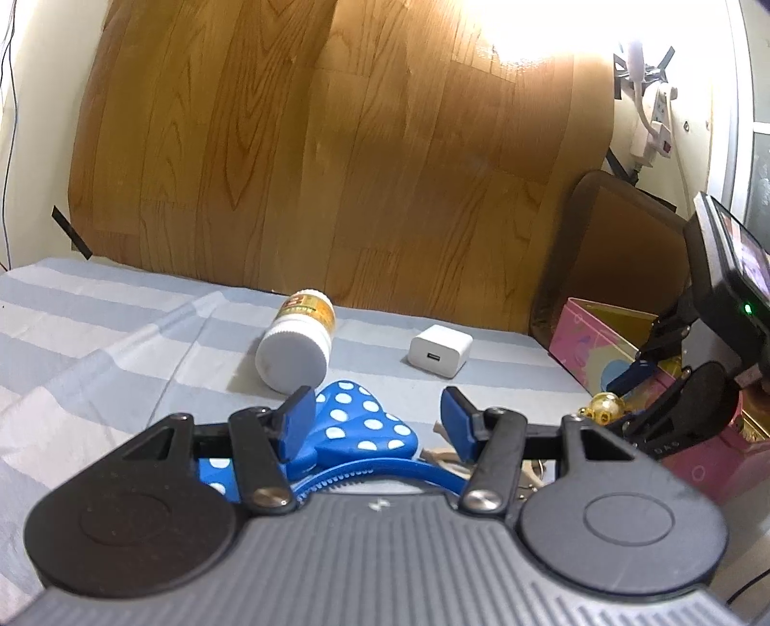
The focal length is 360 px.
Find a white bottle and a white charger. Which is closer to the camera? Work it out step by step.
White bottle: pixel (296, 347), depth ≈ 23.2 cm
White charger: pixel (441, 357), depth ≈ 31.2 cm
Comparison: 23.2 < 31.2
Closer: white bottle
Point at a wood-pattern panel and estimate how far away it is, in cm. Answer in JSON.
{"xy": [337, 145], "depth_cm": 38.0}
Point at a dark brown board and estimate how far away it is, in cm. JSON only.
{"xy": [621, 241], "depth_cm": 44.8}
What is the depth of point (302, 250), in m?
0.431
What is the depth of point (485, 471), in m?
0.068
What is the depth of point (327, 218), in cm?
41.7
